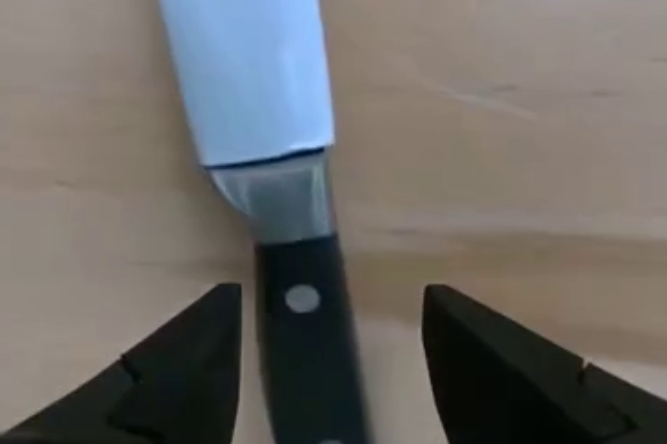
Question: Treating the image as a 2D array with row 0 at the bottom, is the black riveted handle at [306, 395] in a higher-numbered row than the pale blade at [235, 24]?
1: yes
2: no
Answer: 2

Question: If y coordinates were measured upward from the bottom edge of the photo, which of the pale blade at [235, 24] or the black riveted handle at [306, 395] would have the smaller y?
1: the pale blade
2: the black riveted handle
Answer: 2

